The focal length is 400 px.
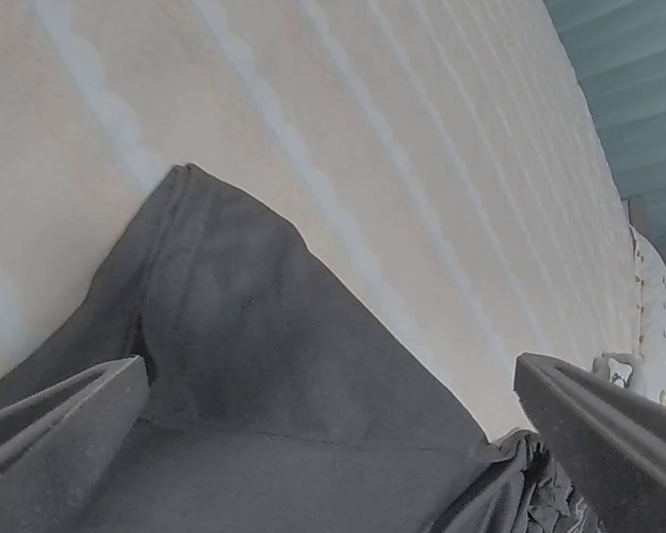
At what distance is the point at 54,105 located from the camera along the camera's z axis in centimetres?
12.5

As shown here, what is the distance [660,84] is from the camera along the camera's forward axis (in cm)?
104.0

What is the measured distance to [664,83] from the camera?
3.382 feet

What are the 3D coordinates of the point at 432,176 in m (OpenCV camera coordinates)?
(0.078, -0.068, 0.303)

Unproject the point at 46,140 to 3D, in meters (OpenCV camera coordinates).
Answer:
(-0.107, -0.042, 0.124)

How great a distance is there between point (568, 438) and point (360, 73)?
244 mm

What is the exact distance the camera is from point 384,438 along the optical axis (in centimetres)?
23.1

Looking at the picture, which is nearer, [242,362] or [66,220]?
[66,220]

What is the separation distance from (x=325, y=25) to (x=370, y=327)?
0.193 meters

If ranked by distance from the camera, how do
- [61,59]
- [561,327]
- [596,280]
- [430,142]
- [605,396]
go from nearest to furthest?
[605,396] < [61,59] < [430,142] < [561,327] < [596,280]

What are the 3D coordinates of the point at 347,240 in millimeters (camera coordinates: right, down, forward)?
(8, -15, 233)

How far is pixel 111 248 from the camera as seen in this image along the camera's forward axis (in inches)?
5.60

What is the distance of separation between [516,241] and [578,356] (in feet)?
0.891

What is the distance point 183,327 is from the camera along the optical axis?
6.05 inches

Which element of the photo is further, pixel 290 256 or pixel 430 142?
pixel 430 142

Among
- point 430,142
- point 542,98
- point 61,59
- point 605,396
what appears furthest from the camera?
point 542,98

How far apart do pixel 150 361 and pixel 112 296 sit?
0.028 meters

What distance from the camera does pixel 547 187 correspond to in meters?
0.524

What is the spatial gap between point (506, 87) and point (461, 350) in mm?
352

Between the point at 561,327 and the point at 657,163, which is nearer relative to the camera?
the point at 561,327

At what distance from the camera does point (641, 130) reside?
46.79 inches

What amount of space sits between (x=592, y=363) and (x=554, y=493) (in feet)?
1.069

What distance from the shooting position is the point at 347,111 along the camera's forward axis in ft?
0.789
